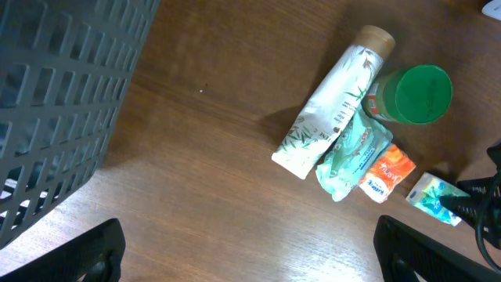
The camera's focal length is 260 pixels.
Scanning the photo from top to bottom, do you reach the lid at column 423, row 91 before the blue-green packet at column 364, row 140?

yes

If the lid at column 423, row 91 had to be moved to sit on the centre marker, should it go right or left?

left

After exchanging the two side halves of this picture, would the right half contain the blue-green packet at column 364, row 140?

no

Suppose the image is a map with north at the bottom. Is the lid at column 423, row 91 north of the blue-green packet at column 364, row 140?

no

